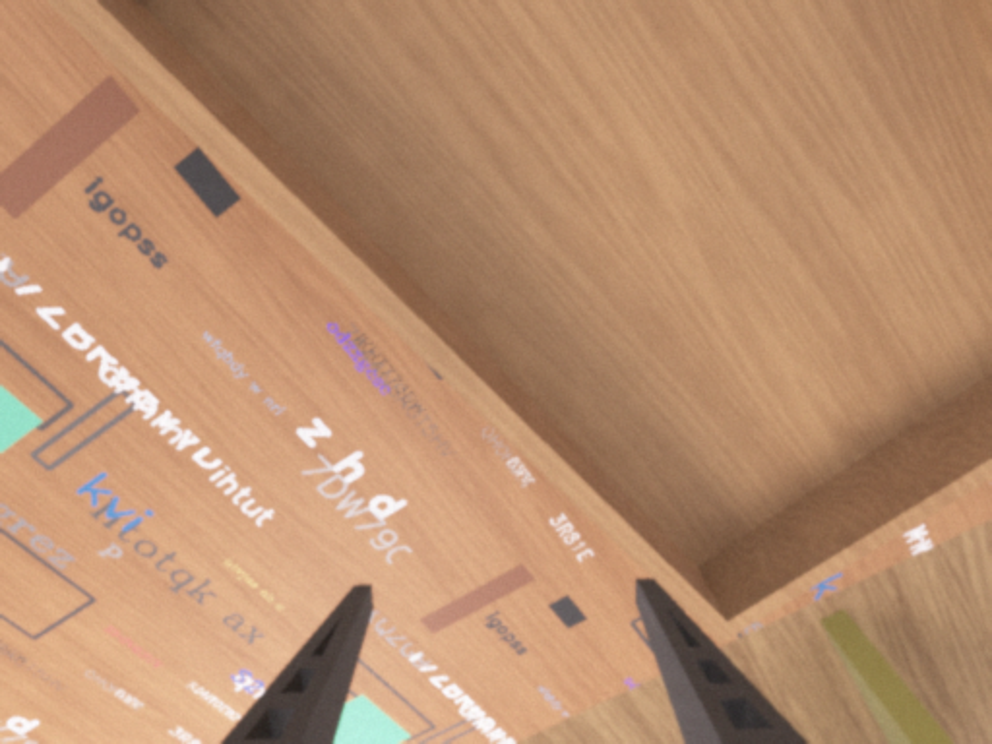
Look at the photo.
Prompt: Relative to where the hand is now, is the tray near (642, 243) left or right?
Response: Right.

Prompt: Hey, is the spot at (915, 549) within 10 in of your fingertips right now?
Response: Yep.

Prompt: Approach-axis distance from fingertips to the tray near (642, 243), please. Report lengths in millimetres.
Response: ~45 mm.

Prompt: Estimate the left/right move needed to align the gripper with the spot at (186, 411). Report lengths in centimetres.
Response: 10.6 cm to the left.

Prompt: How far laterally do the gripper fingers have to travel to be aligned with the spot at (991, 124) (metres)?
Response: 0.138 m to the right.

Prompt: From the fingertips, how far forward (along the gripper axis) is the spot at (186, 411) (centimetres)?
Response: ~5.1 cm.

